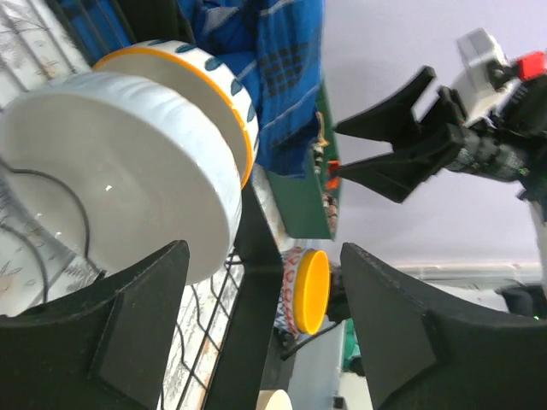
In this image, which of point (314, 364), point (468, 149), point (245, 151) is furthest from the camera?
point (314, 364)

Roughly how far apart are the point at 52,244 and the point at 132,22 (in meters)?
0.16

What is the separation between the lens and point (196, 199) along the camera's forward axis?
0.463 feet

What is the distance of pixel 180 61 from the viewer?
0.566ft

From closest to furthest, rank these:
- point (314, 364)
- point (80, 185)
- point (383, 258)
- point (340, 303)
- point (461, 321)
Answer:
point (461, 321) < point (80, 185) < point (340, 303) < point (314, 364) < point (383, 258)

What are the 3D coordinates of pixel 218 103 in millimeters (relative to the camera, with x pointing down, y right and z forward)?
(-57, -26, 182)

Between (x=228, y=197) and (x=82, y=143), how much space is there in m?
0.06

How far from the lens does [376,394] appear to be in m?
0.10

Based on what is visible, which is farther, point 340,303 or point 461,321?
point 340,303

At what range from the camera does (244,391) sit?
0.28 metres

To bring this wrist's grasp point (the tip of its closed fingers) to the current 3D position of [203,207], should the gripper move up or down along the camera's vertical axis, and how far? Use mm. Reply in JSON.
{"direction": "up", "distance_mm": 18}

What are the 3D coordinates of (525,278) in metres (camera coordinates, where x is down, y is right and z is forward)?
(0.168, 0.621, 0.796)

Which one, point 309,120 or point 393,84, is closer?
point 309,120

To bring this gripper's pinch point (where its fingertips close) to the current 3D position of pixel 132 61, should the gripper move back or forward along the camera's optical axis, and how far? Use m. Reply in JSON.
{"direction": "forward", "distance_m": 0.027}

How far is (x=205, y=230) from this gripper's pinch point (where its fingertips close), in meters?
0.03

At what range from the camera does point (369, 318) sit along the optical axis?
109 millimetres

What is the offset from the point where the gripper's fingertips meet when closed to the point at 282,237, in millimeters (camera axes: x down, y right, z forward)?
(35, 29, 447)

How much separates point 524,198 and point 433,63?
0.32m

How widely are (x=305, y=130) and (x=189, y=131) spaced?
0.30 m

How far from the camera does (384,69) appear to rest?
24.07 inches

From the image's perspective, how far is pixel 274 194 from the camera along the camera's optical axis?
560 mm

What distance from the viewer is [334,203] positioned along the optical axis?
659 millimetres

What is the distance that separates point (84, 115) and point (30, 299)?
12.2 centimetres

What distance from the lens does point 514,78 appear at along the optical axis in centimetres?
28.3

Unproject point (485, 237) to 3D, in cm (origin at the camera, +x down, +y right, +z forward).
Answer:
(7.0, 52.7, 79.9)

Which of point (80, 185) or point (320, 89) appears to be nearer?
point (80, 185)

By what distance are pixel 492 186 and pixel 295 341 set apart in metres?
0.53
